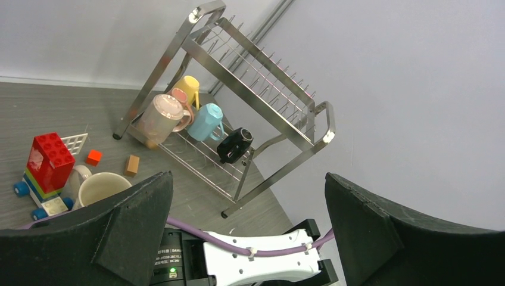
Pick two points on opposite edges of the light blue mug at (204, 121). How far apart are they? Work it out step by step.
Actual size ≈ 11.0 cm
Edges: (204, 105), (205, 139)
Size in pixels = √((205 - 204)² + (139 - 105)²) = 34 px
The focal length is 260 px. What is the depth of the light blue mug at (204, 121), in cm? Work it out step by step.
Depth = focal length · actual size / size in pixels = 260 · 11.0 / 34 = 84.1 cm
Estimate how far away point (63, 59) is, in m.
0.66
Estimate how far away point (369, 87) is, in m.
0.80
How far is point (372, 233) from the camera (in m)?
0.09
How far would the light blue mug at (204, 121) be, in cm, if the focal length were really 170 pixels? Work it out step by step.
Depth = focal length · actual size / size in pixels = 170 · 11.0 / 34 = 55.0 cm
